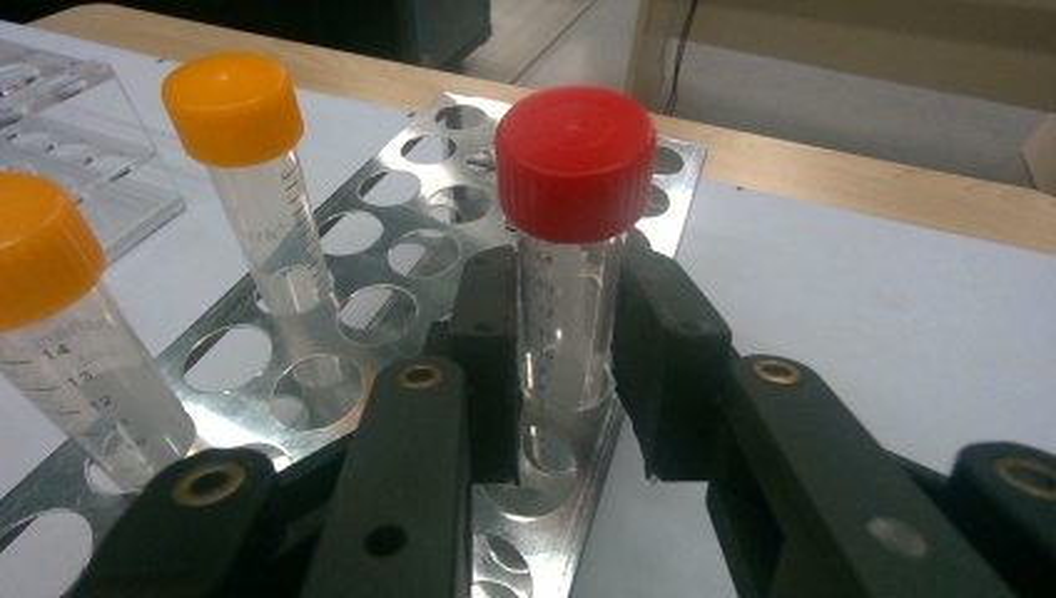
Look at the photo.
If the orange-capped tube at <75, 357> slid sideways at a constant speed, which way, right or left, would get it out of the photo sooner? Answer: Left
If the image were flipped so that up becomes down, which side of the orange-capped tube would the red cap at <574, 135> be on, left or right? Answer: Right
